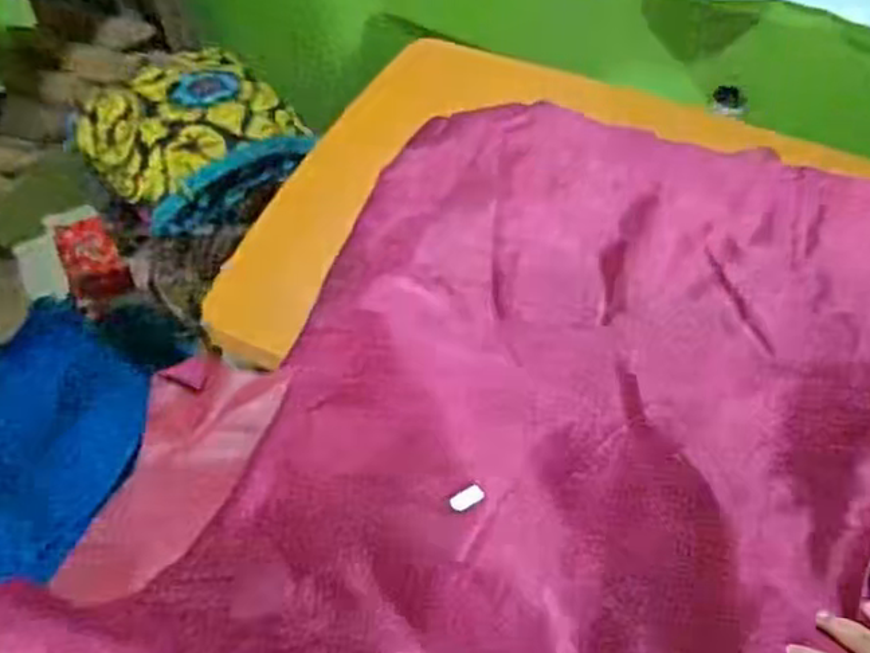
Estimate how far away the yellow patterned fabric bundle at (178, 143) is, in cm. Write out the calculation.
Edge pixels: (111, 199), (270, 85)
True size ≈ 26.9 cm
Size in the image = √((270 − 111)² + (199 − 85)²) = 196 px
Focal length ≈ 860 px
Depth = focal length × true size / size in the image = 860 × 26.9 / 196 = 118.0 cm
